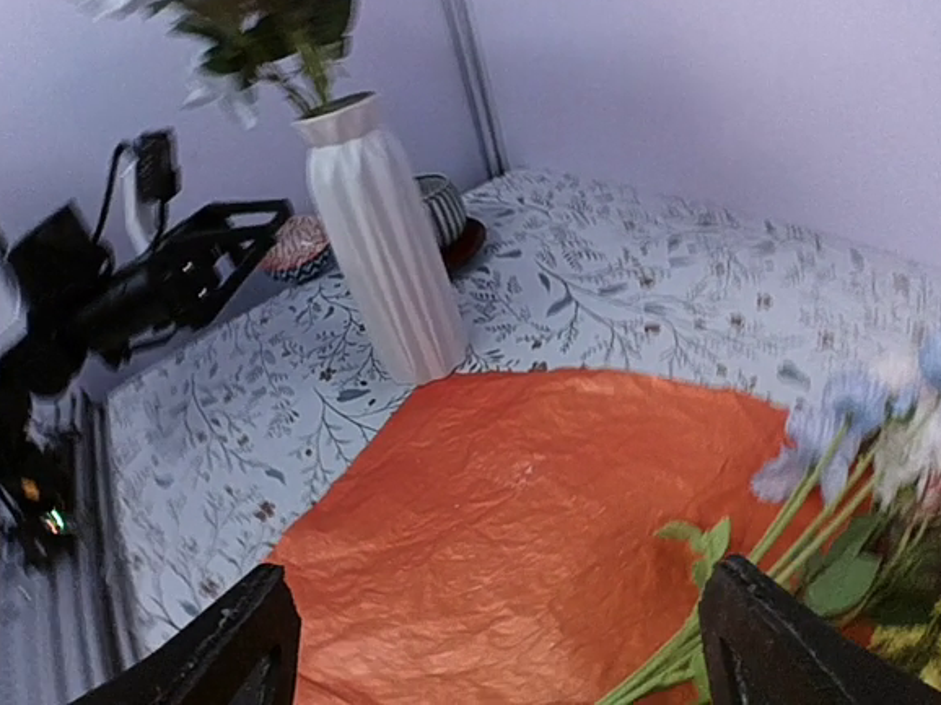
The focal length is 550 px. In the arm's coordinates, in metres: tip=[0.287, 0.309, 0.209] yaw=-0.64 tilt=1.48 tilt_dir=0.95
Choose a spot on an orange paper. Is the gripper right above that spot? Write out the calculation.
Orange paper: at (484, 562)
Spot straight below the gripper: below the image
Offset right in the image ≈ -0.044 m
Offset up in the image ≈ 0.132 m
Image right, in the arm's axes = (cos(yaw), sin(yaw)) = (cos(-0.64), sin(-0.64)) = (0.802, -0.597)
Image up, in the arm's axes = (-sin(yaw), cos(yaw)) = (0.597, 0.802)
Move = offset right * image right + offset up * image up = -0.044 * (0.802, -0.597) + 0.132 * (0.597, 0.802) = (0.044, 0.132) m
Target = tip + move = (0.287, 0.309) + (0.044, 0.132) = (0.331, 0.441) m
Distance to move = sqrt(0.044^2 + 0.132^2) = 0.139 m
Lined up (within 0.02 m)? 0.139 >= 0.02, so no
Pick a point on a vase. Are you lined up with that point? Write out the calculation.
Vase: at (365, 196)
Spot straight below the gripper: below the image
Offset right in the image ≈ -0.094 m
Offset up in the image ≈ 0.314 m
Image right, in the arm's axes = (cos(yaw), sin(yaw)) = (cos(-0.64), sin(-0.64)) = (0.802, -0.597)
Image up, in the arm's axes = (-sin(yaw), cos(yaw)) = (0.597, 0.802)
Move = offset right * image right + offset up * image up = -0.094 * (0.802, -0.597) + 0.314 * (0.597, 0.802) = (0.112, 0.308) m
Target = tip + move = (0.287, 0.309) + (0.112, 0.308) = (0.399, 0.617) m
Distance to move = sqrt(0.112^2 + 0.308^2) = 0.328 m
Lined up (within 0.02 m)? 0.328 >= 0.02, so no
